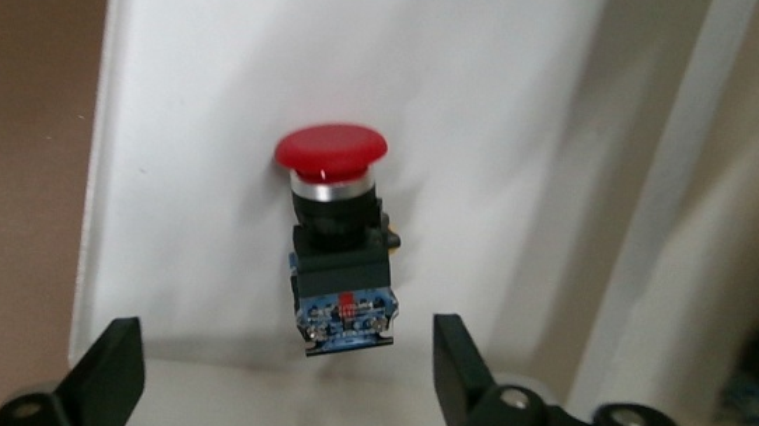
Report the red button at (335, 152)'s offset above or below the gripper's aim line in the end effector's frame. up by 49 mm
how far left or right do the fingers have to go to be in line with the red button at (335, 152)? right by 15 mm
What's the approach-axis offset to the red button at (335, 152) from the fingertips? 36 mm
